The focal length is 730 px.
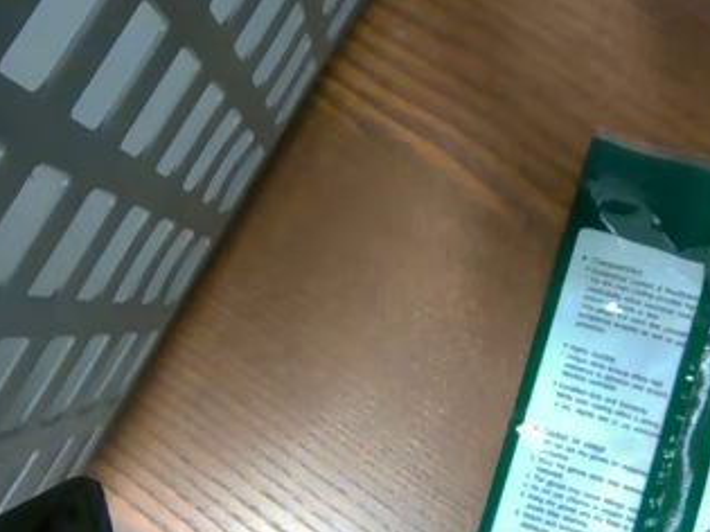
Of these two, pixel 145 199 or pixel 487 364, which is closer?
pixel 145 199

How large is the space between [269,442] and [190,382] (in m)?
0.04

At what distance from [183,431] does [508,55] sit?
0.670 feet

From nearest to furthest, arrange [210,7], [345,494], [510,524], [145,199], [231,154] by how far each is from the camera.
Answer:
[210,7]
[145,199]
[231,154]
[510,524]
[345,494]

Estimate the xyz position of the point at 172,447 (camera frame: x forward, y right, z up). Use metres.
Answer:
(0.304, -0.071, -0.072)

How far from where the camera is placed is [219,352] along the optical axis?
1.003 ft

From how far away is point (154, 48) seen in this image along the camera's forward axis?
16.3cm

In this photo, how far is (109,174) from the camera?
17.7 cm

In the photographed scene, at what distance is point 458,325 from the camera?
0.29 metres

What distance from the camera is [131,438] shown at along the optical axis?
1.006 feet

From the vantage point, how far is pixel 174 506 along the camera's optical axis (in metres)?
0.30

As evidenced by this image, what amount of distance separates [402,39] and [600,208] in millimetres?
111

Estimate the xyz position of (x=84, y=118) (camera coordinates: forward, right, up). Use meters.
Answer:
(0.154, -0.053, 0.030)

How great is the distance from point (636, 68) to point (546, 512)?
184mm

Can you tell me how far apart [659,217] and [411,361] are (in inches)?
4.50

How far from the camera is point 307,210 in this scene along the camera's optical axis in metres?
0.31

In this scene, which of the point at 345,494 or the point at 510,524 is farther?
the point at 345,494

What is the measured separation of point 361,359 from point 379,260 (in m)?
0.04

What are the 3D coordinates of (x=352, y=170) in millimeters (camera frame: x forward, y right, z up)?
(307, 0, 40)

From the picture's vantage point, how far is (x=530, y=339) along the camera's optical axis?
287mm

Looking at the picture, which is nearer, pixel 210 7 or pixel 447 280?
pixel 210 7

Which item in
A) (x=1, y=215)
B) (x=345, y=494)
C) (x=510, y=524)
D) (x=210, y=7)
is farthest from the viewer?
(x=345, y=494)

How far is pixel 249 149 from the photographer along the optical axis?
0.25 m
